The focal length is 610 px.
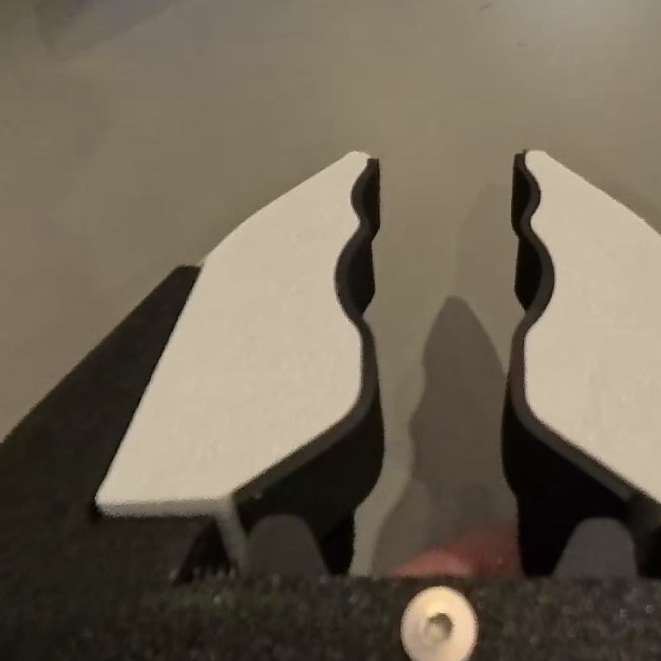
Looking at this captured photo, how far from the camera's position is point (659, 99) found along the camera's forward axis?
0.632ft

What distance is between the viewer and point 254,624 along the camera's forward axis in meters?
0.057

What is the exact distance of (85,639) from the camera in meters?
0.061

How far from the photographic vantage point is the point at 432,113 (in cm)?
22.5

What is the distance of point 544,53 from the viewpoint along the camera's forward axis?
0.219 m

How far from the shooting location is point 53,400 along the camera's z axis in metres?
0.083
